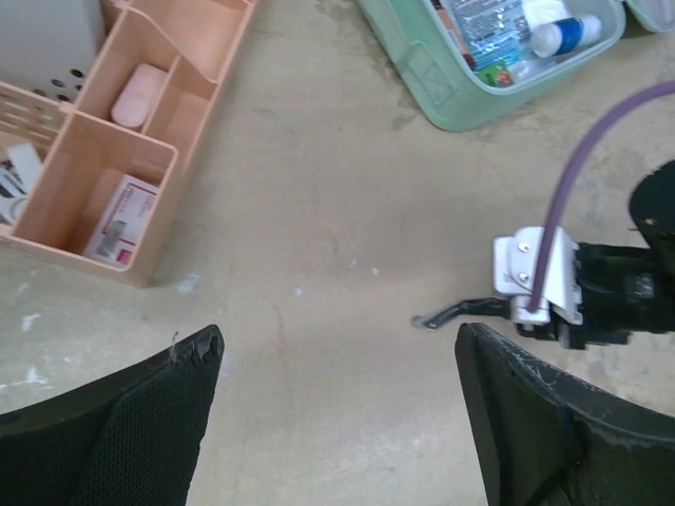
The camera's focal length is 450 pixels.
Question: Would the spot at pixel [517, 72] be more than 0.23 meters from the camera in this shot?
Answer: yes

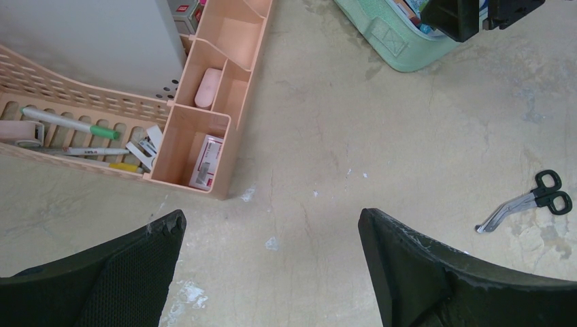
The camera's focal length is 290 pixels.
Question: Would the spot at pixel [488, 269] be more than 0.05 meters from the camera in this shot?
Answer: yes

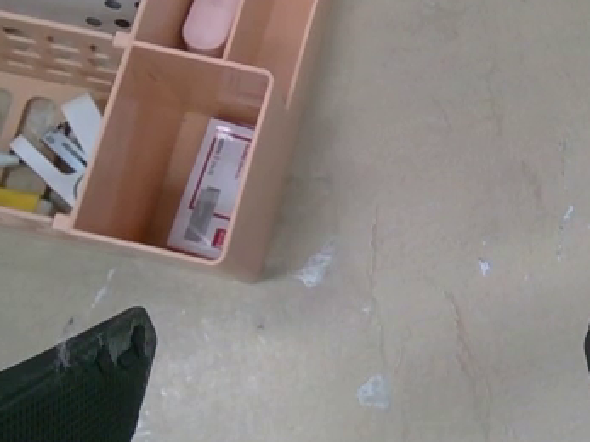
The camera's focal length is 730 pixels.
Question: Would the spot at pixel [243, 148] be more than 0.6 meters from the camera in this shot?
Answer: no

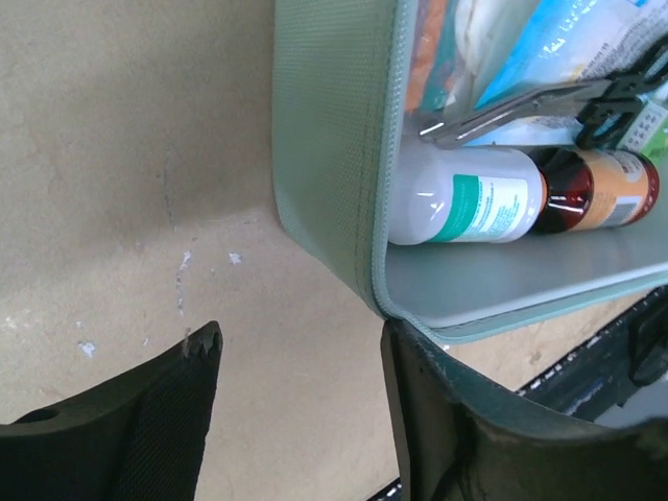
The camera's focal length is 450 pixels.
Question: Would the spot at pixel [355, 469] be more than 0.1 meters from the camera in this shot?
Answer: yes

